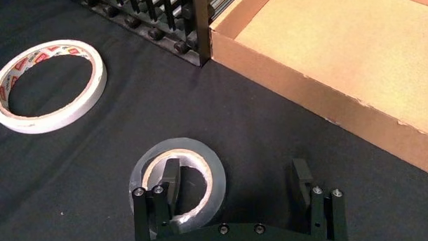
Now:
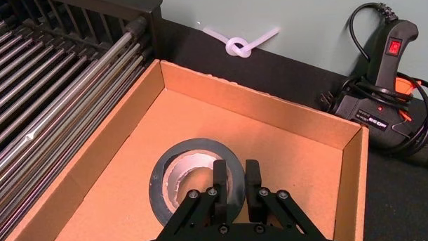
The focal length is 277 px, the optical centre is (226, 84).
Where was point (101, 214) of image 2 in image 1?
[266, 30]
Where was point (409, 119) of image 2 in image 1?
out of view
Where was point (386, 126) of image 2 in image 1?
out of view
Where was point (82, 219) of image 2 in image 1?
[253, 30]
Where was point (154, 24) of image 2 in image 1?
out of view
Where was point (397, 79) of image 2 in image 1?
out of view
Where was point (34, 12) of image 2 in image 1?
out of view
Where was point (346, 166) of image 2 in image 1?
out of view
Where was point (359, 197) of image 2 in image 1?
out of view
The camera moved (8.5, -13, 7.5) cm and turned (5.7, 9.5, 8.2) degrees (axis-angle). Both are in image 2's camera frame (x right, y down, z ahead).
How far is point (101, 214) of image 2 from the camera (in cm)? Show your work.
Match in image 1: (266, 30)
Lens distortion: small
Without the rotation = (266, 30) rotated by (-5.7, -9.5, -8.2) degrees = (214, 57)
Shift in y = 57 - 214 = -157 px
Pixels from centre = 57 - 84 = -27 px
Depth = (focal length · move down - pixels from centre · move ahead) / shift = (277 · (-13) - (-27) · 7.5) / (-157) = (-3601 - (-202.5)) / (-157) = -3398.5 / (-157) = 21.6 cm
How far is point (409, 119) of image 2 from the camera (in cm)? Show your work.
Match in image 1: out of view, so can't triangulate
Estimated depth ≈ 24.1 cm
